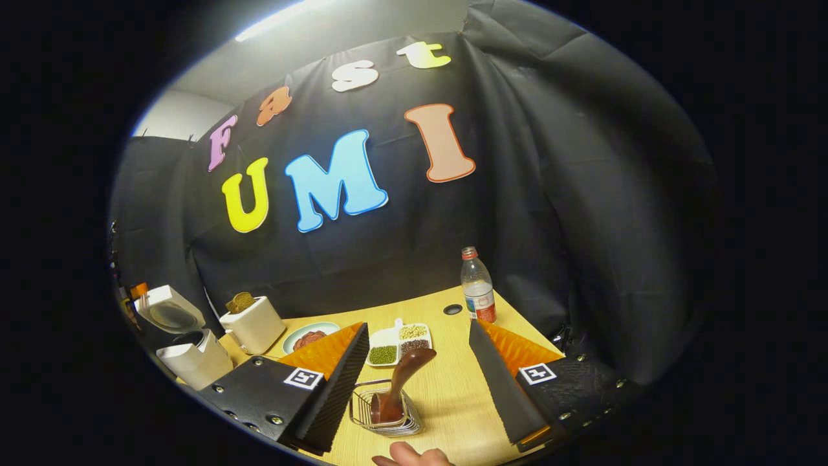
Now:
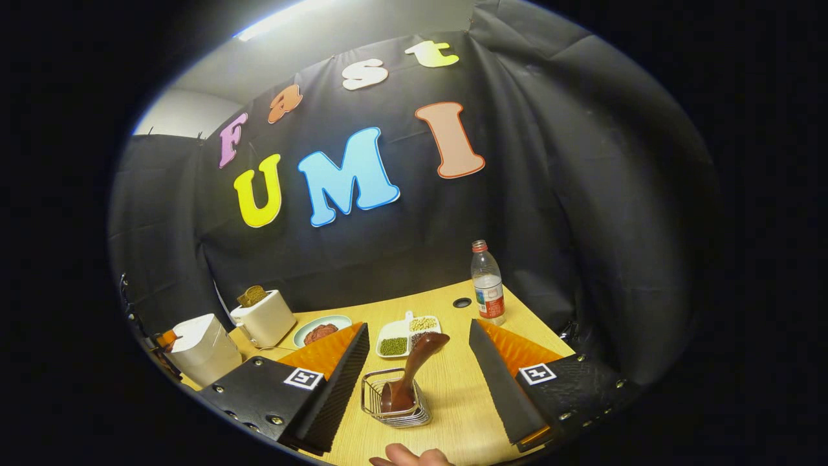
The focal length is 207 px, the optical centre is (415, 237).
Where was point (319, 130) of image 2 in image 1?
[307, 133]
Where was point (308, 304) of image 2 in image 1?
[297, 310]
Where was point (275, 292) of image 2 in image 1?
[263, 299]
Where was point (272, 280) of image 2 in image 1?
[260, 286]
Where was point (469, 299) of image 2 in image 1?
[460, 306]
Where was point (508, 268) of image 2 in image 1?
[499, 273]
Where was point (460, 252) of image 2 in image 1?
[450, 258]
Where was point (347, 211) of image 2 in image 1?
[334, 216]
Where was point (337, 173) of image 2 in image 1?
[325, 177]
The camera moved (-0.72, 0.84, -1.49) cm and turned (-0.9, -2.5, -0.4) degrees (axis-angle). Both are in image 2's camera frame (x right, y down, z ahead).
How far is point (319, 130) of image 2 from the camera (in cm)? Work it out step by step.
In image 1: (307, 133)
Lens distortion: too large to triangulate
Depth ≈ 63.4 cm
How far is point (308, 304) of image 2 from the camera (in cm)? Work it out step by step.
In image 1: (297, 310)
Lens distortion: too large to triangulate
Depth ≈ 74.7 cm
